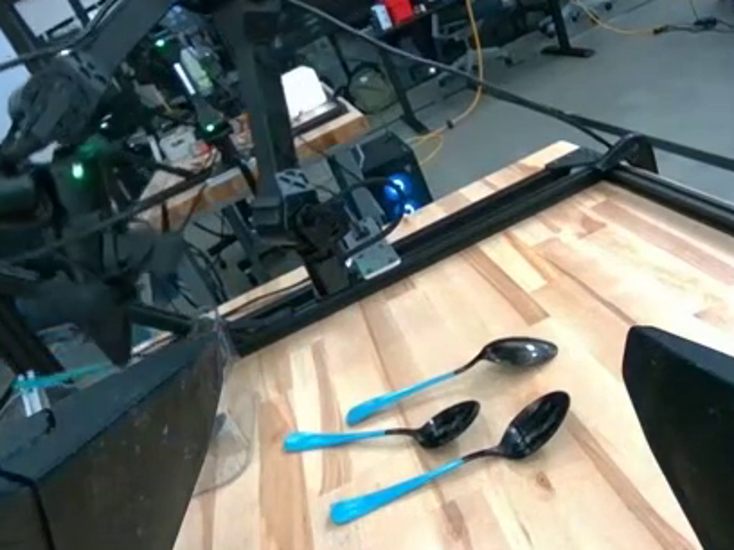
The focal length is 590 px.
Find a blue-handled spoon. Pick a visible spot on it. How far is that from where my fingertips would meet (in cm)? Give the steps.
Where the fingertips would meet: pixel (436, 367), depth ≈ 10.9 cm
Blue-handled spoon: pixel (535, 425), depth ≈ 43.3 cm
Forward = object depth − fingertip depth = 43.3 − 10.9 = 32.4 cm
Right of the fingertips ≈ 10.5 cm
Down from the fingertips ≈ 9.8 cm
Straight-line distance = √(forward² + right² + down²) = √(32.4² + 10.5² + 9.8²) = 35.4 cm
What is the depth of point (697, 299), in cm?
50.3
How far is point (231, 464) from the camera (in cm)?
56.6
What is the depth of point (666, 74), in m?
3.619
